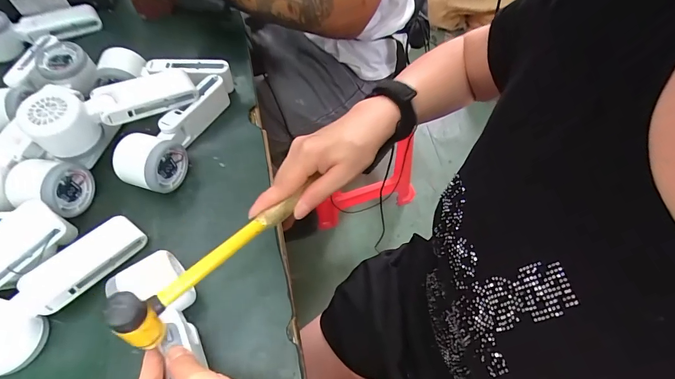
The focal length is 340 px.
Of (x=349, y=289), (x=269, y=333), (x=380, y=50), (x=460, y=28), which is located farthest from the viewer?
(x=460, y=28)

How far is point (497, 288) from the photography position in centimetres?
22.4

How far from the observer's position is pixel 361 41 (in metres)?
0.637

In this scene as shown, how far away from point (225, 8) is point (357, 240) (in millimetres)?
815

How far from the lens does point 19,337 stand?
11.91 inches

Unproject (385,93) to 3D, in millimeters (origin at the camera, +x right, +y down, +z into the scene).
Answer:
(48, -97, 346)

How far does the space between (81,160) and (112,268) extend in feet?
0.450

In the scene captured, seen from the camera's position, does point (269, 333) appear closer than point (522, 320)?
No

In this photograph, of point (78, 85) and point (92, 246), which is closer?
point (92, 246)

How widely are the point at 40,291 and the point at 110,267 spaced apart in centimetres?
5.6

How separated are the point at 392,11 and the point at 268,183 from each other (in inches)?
15.78

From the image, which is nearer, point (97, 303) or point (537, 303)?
point (537, 303)

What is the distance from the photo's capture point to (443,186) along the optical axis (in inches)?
51.74

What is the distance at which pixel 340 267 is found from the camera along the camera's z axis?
113.1cm

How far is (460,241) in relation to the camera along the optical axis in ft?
0.828

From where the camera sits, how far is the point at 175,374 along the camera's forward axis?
24.3 cm

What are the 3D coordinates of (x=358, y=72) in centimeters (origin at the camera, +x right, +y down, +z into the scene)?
(4.0, -23.0, 67.5)

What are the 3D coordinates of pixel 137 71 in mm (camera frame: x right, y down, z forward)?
(-264, -155, 453)

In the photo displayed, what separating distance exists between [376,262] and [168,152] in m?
0.340

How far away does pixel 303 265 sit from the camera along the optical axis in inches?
42.22

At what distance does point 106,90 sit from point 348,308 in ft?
1.342

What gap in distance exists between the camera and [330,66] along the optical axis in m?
0.677

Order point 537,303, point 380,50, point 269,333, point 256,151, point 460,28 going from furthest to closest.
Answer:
point 460,28 → point 380,50 → point 256,151 → point 269,333 → point 537,303
